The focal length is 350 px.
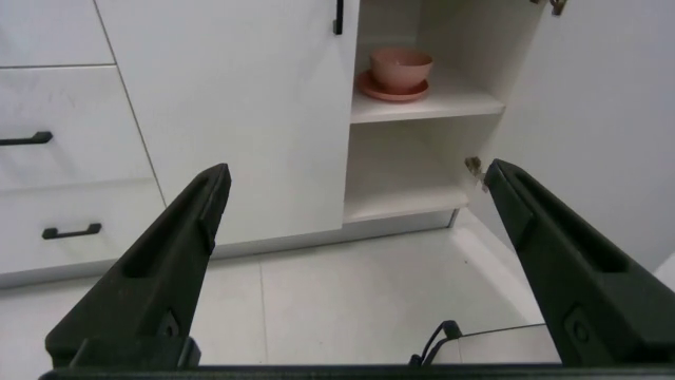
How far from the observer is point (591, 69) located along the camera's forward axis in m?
0.611

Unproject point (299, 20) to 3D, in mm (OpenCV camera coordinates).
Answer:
(-64, -290, 572)

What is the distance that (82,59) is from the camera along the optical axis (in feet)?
1.767

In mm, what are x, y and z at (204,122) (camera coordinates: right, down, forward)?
(-247, -135, 639)

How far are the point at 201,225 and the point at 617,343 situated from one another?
0.104m

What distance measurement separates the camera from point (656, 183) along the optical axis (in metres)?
0.564

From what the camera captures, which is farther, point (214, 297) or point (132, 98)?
point (214, 297)

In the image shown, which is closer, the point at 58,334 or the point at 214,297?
the point at 58,334

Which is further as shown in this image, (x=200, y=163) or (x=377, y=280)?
(x=377, y=280)

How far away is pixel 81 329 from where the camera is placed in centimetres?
6.7

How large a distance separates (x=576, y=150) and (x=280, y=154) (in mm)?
581

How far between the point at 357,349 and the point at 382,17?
945mm

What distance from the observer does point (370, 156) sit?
108.0cm

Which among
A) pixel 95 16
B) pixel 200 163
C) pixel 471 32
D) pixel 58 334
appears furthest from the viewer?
pixel 471 32

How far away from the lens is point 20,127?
1.905 feet

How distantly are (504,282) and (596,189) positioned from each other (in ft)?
1.196

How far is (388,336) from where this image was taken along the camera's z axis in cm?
78.8

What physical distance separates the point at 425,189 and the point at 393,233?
0.519 feet

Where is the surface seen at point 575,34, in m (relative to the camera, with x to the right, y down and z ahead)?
(0.430, -0.293, 0.625)

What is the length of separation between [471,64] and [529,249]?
0.899 meters

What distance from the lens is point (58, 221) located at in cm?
70.2

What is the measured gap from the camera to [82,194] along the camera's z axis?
67.6 cm

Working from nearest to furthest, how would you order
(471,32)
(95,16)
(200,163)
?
(95,16)
(200,163)
(471,32)
